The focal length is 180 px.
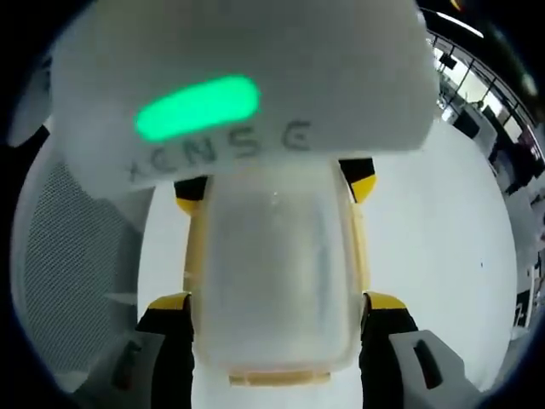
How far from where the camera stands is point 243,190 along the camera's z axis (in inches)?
7.08

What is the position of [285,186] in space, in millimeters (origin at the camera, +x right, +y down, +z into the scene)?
(11, -25, 183)

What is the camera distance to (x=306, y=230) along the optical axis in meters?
0.166

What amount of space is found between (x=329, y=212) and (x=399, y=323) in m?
0.123

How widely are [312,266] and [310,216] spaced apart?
0.157 ft

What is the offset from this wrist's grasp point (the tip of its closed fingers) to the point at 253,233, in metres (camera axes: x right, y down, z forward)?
(-0.031, -0.034, 0.037)

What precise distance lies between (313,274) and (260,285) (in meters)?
0.048

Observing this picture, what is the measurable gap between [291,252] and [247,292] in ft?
0.173

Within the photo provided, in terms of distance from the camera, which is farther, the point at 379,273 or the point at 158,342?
the point at 379,273

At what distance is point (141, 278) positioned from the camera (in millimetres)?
156

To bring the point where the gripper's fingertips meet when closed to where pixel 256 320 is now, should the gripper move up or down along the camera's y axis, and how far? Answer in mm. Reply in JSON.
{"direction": "down", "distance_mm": 39}

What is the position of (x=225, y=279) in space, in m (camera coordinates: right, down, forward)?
(-0.043, 0.060, 0.144)

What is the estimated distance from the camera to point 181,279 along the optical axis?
0.534 ft

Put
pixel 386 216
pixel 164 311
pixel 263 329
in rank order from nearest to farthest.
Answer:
pixel 164 311
pixel 263 329
pixel 386 216

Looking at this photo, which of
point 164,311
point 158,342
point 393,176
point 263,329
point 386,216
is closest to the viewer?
point 158,342

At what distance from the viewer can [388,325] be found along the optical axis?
0.063 metres

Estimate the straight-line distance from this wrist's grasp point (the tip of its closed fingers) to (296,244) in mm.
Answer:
42

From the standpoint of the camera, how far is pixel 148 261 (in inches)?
6.51

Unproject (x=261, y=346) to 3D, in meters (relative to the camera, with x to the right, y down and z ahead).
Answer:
(-0.012, 0.115, 0.121)

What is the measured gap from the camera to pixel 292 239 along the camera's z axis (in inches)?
6.41

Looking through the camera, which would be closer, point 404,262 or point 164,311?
point 164,311

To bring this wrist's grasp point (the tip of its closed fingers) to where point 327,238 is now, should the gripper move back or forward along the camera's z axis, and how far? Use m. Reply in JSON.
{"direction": "forward", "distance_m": 0.034}

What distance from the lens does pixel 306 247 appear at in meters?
0.160

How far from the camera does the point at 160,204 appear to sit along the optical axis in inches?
7.67

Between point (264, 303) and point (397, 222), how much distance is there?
195 millimetres

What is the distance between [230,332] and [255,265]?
6.6 cm

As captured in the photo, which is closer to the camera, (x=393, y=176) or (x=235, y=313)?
(x=235, y=313)
